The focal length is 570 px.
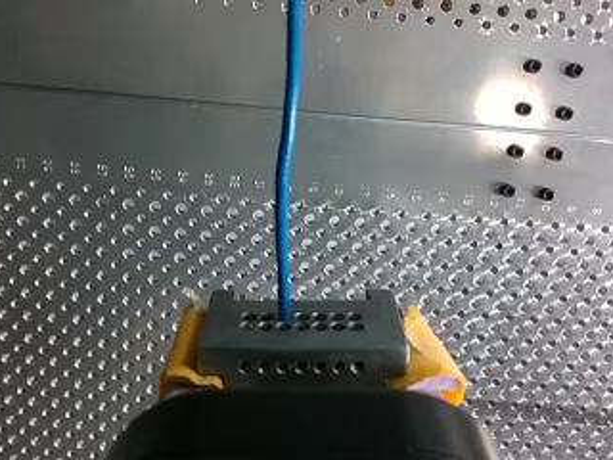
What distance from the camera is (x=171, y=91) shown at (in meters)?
0.419

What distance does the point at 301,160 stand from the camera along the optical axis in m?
0.435

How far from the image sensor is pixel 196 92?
41.9 cm

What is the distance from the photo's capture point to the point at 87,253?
45.1 cm

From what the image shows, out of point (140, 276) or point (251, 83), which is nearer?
point (251, 83)

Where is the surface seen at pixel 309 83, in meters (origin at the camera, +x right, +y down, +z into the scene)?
(0.002, -0.106, 0.420)

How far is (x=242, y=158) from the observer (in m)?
0.434

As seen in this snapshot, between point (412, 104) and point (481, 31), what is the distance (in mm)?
67

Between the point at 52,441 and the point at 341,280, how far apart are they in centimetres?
29.2

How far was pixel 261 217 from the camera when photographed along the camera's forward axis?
44.8cm

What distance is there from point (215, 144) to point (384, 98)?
12.9cm

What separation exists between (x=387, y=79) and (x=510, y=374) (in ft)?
0.881

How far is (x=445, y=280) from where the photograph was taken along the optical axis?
46.6 cm

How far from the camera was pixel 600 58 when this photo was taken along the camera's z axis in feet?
1.383

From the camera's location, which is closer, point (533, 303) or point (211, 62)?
point (211, 62)

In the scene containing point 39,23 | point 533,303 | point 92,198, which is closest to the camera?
point 39,23

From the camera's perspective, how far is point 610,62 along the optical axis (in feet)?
1.386

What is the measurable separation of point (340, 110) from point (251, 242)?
0.122 metres

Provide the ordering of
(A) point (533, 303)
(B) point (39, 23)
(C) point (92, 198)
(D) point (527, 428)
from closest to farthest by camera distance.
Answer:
(B) point (39, 23), (C) point (92, 198), (A) point (533, 303), (D) point (527, 428)

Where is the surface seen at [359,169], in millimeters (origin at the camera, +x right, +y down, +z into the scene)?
(40, -46, 439)

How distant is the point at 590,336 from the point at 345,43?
0.313 meters

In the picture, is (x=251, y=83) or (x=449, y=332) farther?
(x=449, y=332)

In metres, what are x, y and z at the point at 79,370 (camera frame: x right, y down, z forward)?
(-0.191, 0.119, 0.479)
